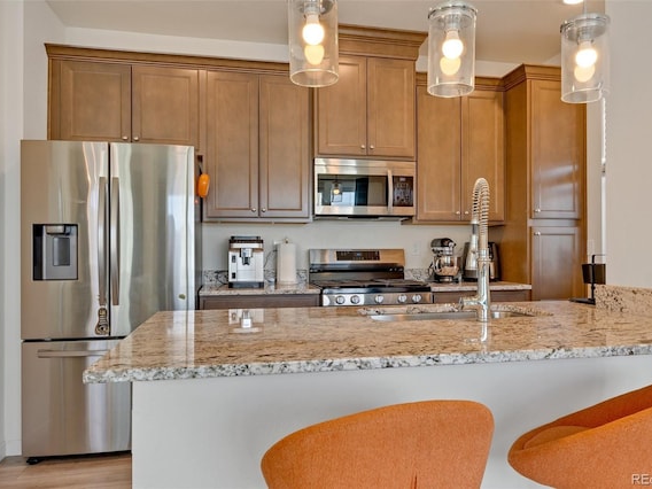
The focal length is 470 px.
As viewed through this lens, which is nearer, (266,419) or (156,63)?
(266,419)

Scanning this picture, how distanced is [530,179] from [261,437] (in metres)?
2.93

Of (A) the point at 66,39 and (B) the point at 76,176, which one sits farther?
(A) the point at 66,39

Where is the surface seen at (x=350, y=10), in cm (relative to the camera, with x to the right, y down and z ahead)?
(17, -155, 313)

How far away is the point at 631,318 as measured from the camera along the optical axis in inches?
63.8

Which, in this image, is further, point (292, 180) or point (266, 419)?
point (292, 180)

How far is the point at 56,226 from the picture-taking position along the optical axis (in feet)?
8.65

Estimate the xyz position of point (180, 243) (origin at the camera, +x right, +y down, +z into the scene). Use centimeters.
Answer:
(-83, 0, 272)

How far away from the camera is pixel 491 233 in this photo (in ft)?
12.9

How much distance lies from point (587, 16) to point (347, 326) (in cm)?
124

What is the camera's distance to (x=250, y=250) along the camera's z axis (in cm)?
326

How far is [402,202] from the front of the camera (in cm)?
347

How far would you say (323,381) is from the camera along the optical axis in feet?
4.08

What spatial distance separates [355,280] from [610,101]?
2148mm

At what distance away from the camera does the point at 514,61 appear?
3909 millimetres

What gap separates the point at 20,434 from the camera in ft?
8.78

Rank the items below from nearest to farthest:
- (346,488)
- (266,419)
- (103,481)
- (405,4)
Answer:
(346,488) → (266,419) → (103,481) → (405,4)

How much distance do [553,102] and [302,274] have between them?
229cm

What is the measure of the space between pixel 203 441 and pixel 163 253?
5.57ft

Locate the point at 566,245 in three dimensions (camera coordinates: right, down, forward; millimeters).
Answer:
(1804, 4, 3477)

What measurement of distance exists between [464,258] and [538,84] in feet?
4.68

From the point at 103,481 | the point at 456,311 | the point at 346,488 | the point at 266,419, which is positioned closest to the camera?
the point at 346,488

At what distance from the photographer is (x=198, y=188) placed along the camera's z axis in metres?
3.00
